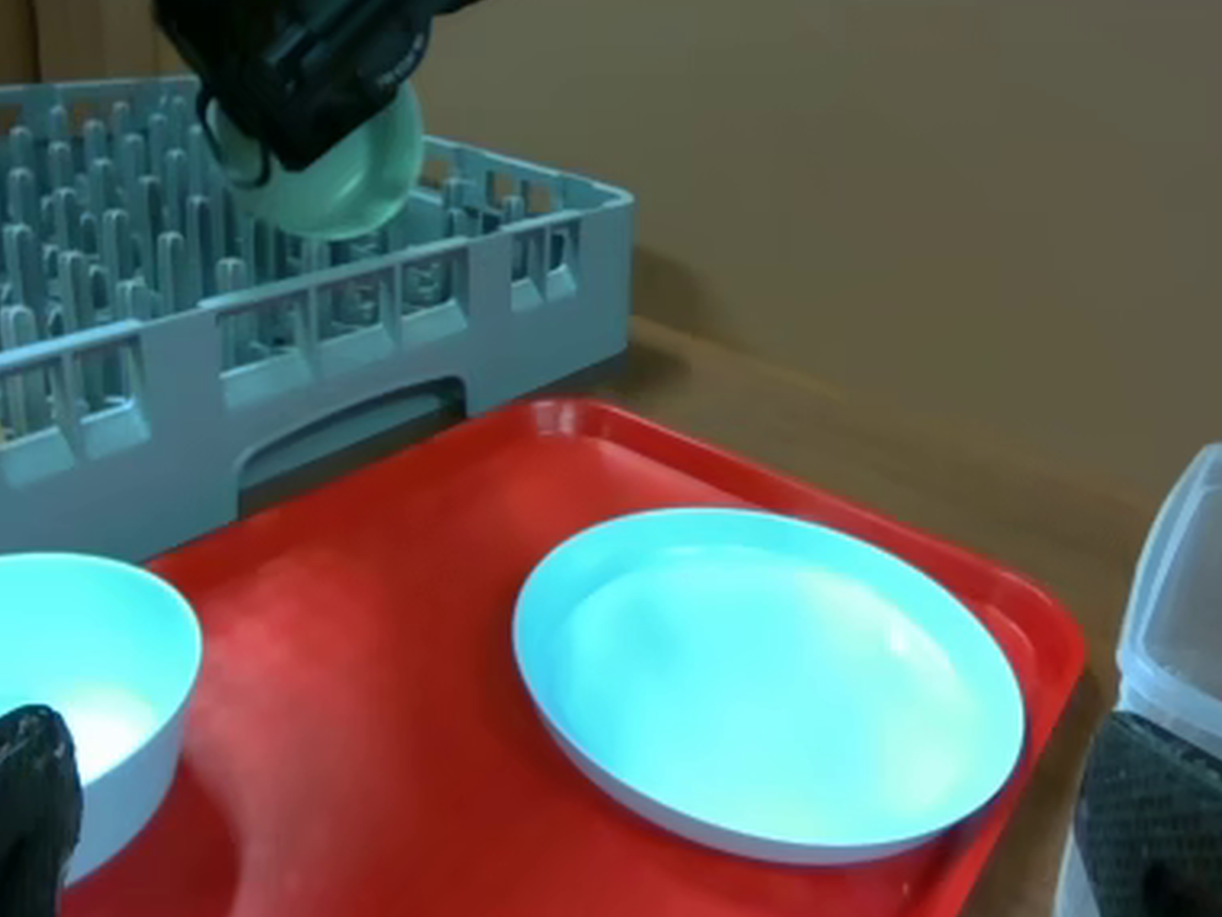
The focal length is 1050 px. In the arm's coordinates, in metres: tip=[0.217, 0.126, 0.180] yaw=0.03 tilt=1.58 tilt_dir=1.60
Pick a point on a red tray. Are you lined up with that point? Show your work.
Red tray: pixel (384, 825)
Going straight down, the gripper lands: below the picture
Gap right in the picture ≈ -0.041 m
Gap up in the picture ≈ 0.162 m
Picture right, in the arm's axes = (cos(yaw), sin(yaw)) = (cos(0.03), sin(0.03)) = (1.000, 0.030)
Picture up, in the arm's axes = (-sin(yaw), cos(yaw)) = (-0.030, 1.000)
Move = gap right * picture right + gap up * picture up = -0.041 * (1.000, 0.030) + 0.162 * (-0.030, 1.000) = (-0.046, 0.161) m
Goal = tip + move = (0.217, 0.126) + (-0.046, 0.161) = (0.171, 0.287) m
Length of the move = sqrt((-0.046)^2 + 0.161^2) = 0.167 m
Lined up (within 0.02 m)? 0.167 >= 0.02, so no
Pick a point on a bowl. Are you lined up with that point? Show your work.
Bowl: pixel (770, 686)
Going straight down, the gripper lands: below the picture
Gap right in the picture ≈ 0.089 m
Gap up in the picture ≈ 0.235 m
Picture right, in the arm's axes = (cos(yaw), sin(yaw)) = (cos(0.03), sin(0.03)) = (1.000, 0.030)
Picture up, in the arm's axes = (-sin(yaw), cos(yaw)) = (-0.030, 1.000)
Move = gap right * picture right + gap up * picture up = 0.089 * (1.000, 0.030) + 0.235 * (-0.030, 1.000) = (0.082, 0.238) m
Goal = tip + move = (0.217, 0.126) + (0.082, 0.238) = (0.299, 0.364) m
Length of the move = sqrt(0.082^2 + 0.238^2) = 0.252 m
Lined up (within 0.02 m)? 0.252 >= 0.02, so no
